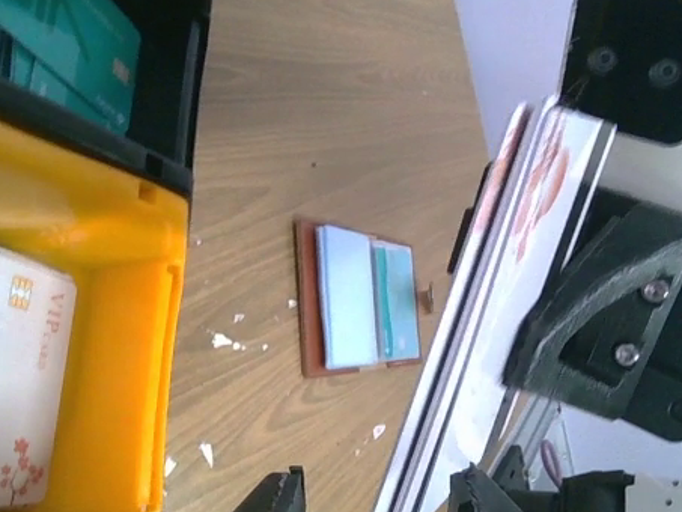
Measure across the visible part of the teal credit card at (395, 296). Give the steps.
Actual size ≈ 9.2 cm
Opposite edges: (393, 245), (399, 359)
Size in the image = √((399 − 393)² + (359 − 245)²) = 114 px
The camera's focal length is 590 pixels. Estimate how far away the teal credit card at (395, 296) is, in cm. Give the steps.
Distance = focal length × actual size ÷ size in the image = 590 × 9.2 ÷ 114 = 47.6 cm
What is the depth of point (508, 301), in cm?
11.0
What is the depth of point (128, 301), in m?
0.24
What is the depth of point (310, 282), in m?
0.39
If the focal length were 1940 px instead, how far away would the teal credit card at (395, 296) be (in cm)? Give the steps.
Distance = focal length × actual size ÷ size in the image = 1940 × 9.2 ÷ 114 = 156.6 cm
